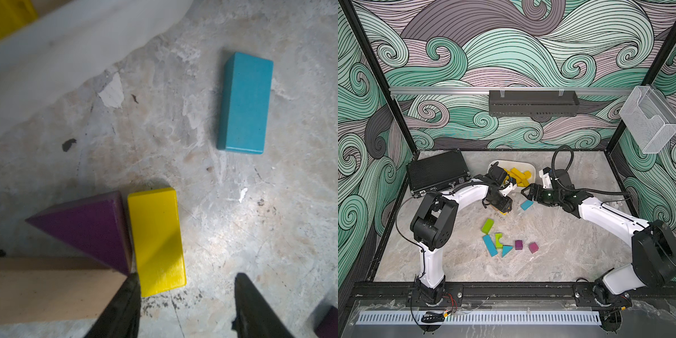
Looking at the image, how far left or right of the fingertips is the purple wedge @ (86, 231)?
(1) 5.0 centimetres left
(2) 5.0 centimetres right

(1) 5.0 centimetres left

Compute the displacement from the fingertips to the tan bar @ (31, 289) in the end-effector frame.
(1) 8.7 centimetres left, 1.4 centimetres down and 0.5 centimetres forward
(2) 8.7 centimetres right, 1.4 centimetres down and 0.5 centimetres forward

(1) 8.7 centimetres left, 1.4 centimetres down and 0.5 centimetres forward

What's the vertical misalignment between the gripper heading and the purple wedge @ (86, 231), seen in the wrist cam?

2.0 centimetres up

